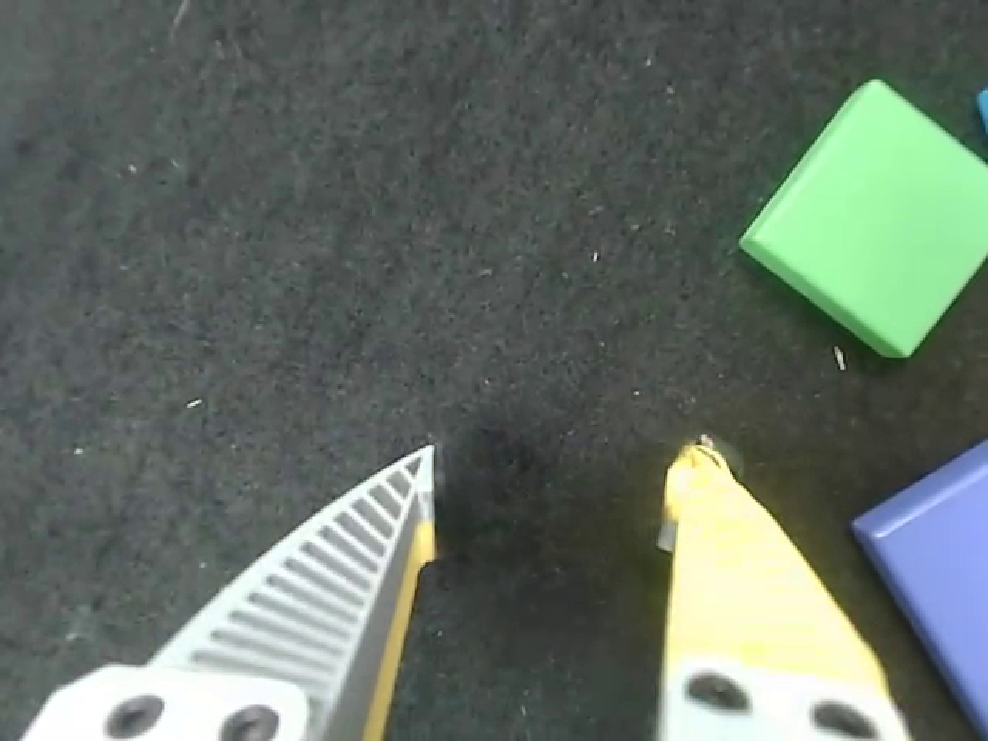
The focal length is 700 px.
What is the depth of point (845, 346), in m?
0.129
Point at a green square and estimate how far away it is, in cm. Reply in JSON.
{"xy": [880, 209], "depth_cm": 12.0}
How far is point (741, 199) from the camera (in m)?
0.129
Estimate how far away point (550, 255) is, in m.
0.130
